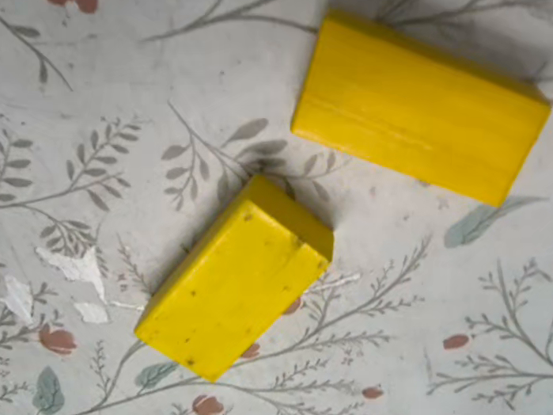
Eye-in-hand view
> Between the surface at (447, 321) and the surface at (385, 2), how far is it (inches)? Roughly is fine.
They're about 4 in apart.
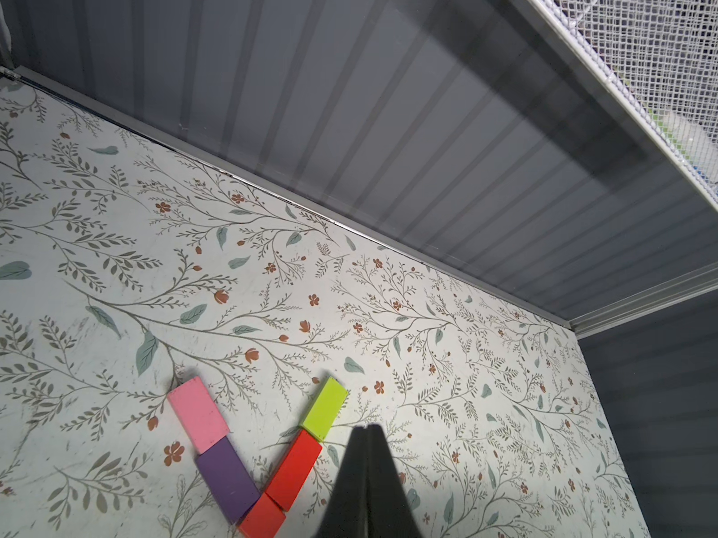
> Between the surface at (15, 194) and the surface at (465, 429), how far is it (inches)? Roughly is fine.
They're about 23 in apart.
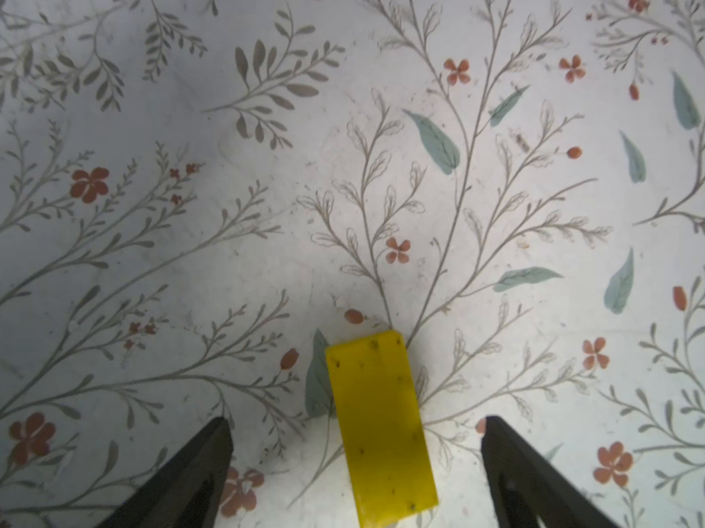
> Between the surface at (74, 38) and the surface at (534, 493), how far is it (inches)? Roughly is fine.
They're about 8 in apart.
